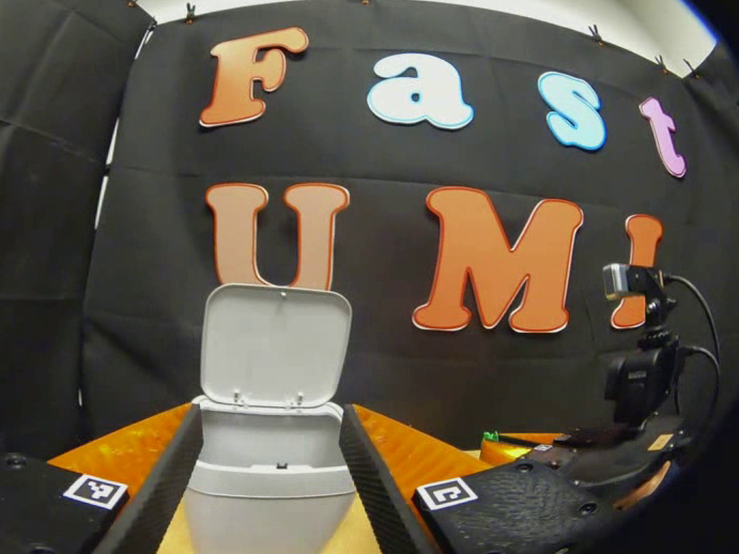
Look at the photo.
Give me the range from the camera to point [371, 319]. 30.0 in
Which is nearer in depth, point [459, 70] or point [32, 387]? Point [32, 387]
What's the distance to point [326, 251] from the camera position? 28.9 in
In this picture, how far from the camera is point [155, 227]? 29.1 in
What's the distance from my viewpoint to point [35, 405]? 18.2 in
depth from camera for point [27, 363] 17.9 in
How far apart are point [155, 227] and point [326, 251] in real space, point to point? 18.0 in
